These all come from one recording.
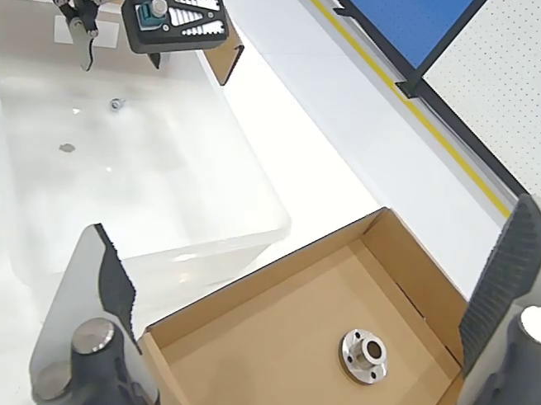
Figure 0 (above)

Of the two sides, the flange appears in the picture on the right.
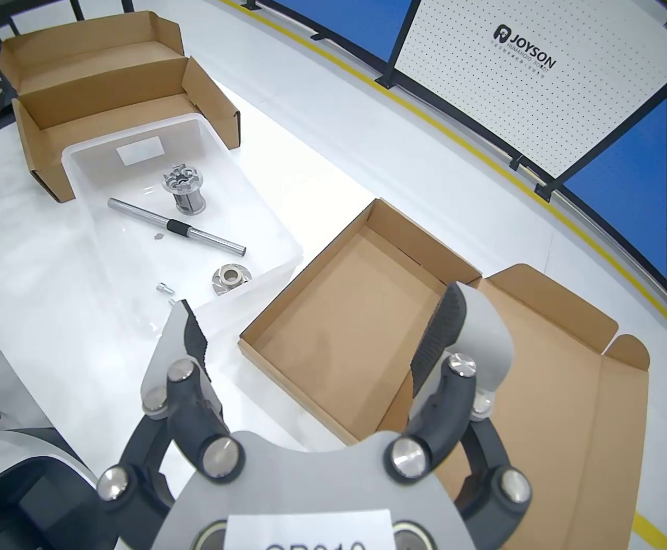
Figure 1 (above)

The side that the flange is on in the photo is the left.
